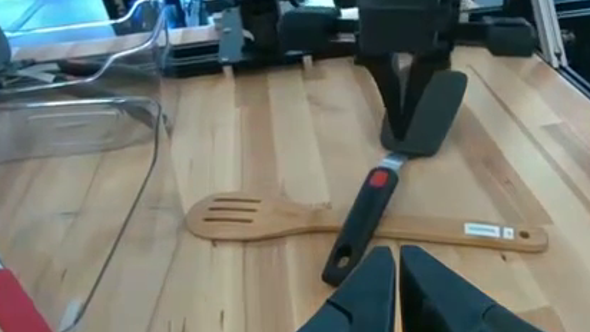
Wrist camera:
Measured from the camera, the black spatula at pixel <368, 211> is 0.367 metres away.
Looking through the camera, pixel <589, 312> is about 0.288 metres away.
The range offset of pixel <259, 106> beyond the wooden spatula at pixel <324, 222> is 0.179 metres.
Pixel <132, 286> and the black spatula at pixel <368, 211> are 0.191 metres apart.
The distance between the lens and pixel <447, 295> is 0.074 metres.
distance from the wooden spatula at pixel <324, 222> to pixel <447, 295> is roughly 0.317 metres
